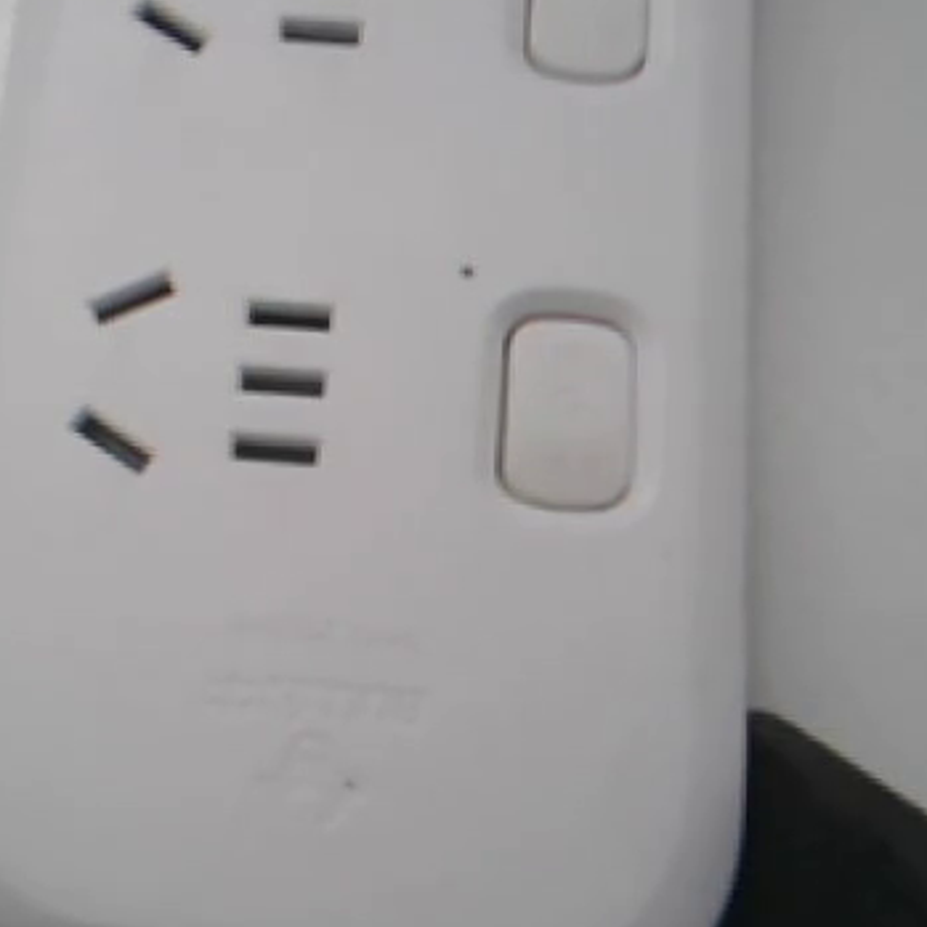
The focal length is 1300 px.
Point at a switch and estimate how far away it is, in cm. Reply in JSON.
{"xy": [564, 455], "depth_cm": 11.4}
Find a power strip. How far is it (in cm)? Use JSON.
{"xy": [328, 668], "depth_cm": 10.7}
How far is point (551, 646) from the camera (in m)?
0.108
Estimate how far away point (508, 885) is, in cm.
10.2
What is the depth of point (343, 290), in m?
0.119
